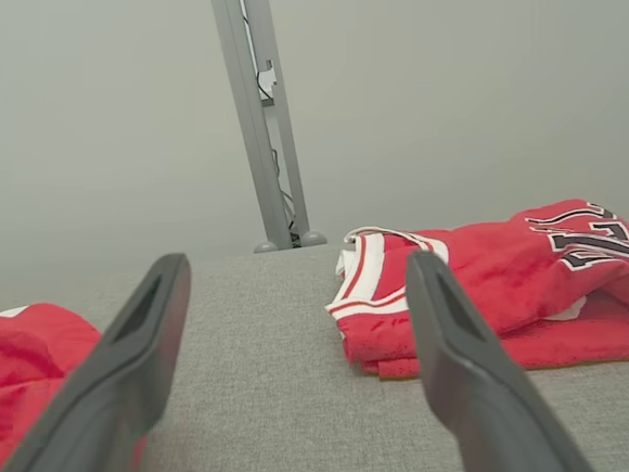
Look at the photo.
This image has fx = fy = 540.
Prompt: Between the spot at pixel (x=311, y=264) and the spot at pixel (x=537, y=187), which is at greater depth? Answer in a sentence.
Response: Between the spot at pixel (x=537, y=187) and the spot at pixel (x=311, y=264), the one that lies farther from the camera is the spot at pixel (x=537, y=187).

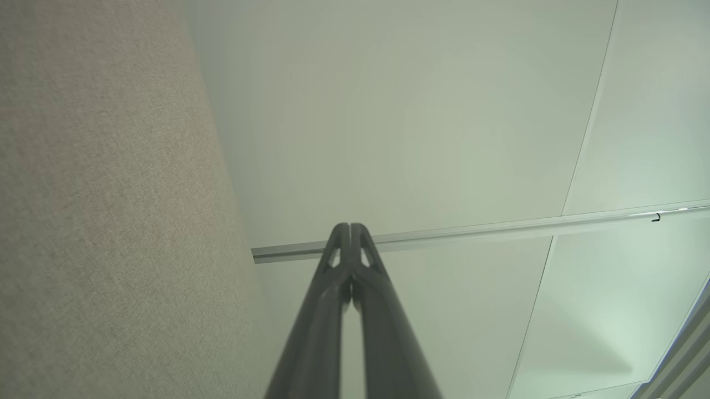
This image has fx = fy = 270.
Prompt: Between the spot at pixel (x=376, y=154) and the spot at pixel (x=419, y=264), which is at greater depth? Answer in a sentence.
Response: Between the spot at pixel (x=419, y=264) and the spot at pixel (x=376, y=154), the one that lies farther from the camera is the spot at pixel (x=419, y=264).

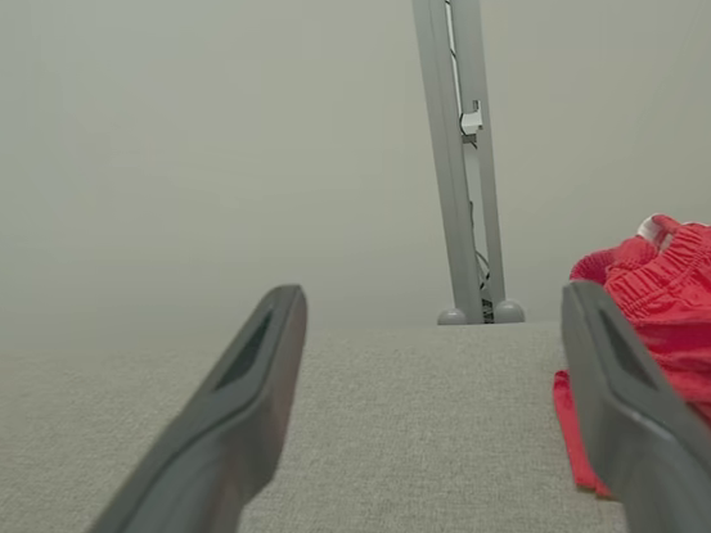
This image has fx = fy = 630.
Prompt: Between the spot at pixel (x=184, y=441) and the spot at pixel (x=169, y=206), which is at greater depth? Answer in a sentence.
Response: Between the spot at pixel (x=169, y=206) and the spot at pixel (x=184, y=441), the one that lies farther from the camera is the spot at pixel (x=169, y=206).

